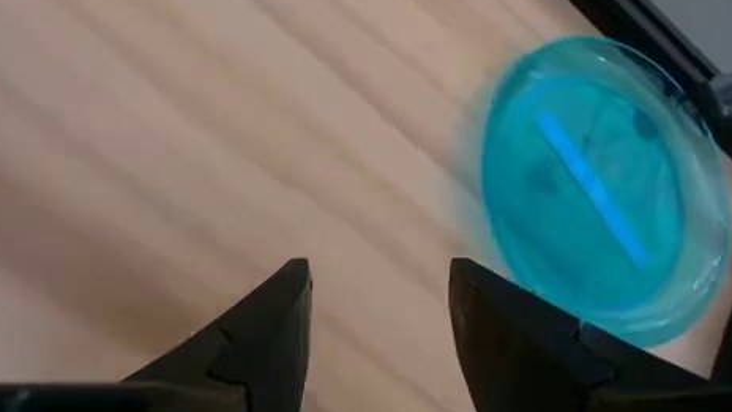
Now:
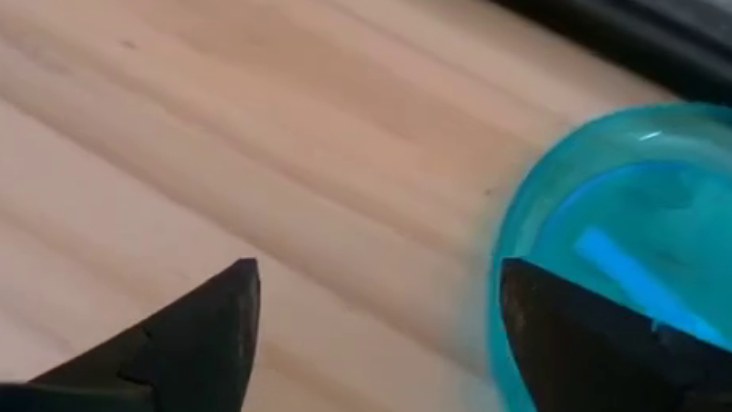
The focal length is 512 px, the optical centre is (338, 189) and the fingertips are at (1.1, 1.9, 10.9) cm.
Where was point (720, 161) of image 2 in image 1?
[626, 86]
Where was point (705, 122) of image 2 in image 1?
[621, 55]
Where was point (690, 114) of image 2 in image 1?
[612, 47]
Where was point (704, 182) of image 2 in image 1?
[615, 98]
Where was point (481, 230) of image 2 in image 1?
[480, 97]
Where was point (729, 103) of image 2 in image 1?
[634, 46]
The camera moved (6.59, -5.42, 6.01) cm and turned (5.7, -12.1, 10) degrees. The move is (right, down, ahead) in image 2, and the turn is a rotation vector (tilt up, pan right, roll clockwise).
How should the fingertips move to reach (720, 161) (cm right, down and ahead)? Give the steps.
In image 1: (626, 86)
Lens distortion: small
Corrected for the turn = (626, 86) rotated by (-5.7, 12.1, -10) degrees = (758, 62)
Disparity in y = 62 − 161 = -99 px
Pixels from centre = 62 − 189 = -127 px
Depth = (focal length × move down − pixels from centre × move ahead) ÷ disparity = (512 × (-5.42) − (-127) × 6.01) ÷ (-99) = (-2775.04 − (-763.27)) ÷ (-99) = -2011.77 ÷ (-99) = 20.3 cm
Right of the camera ≈ 15.3 cm
Down from the camera ≈ -1.1 cm
Offset = (right, down, depth) − fingertips = (15.3, -1.1, 20.3) − (1.1, 1.9, 10.9) = (14.2, -3.0, 9.4) cm
Between the fingers? no
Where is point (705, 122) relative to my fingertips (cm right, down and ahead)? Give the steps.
In image 1: (621, 55)
Lens distortion: small
Corrected for the turn = (621, 55) rotated by (-5.7, 12.1, -10) degrees = (743, 30)
Disparity in y = 30 − 122 = -92 px
Pixels from centre = 30 − 189 = -159 px
Depth = (focal length × move down − pixels from centre × move ahead) ÷ disparity = (512 × (-5.42) − (-159) × 6.01) ÷ (-92) = (-2775.04 − (-955.59)) ÷ (-92) = -1819.45 ÷ (-92) = 19.8 cm
Right of the camera ≈ 14.4 cm
Down from the camera ≈ -2.6 cm
Offset = (right, down, depth) − fingertips = (14.4, -2.6, 19.8) − (1.1, 1.9, 10.9) = (13.3, -4.5, 8.9) cm
Between the fingers? no
